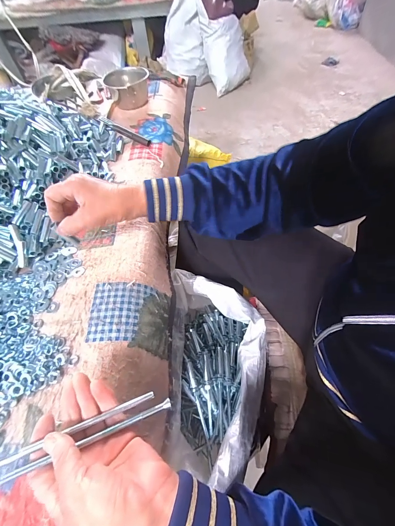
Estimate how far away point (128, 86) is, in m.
0.645
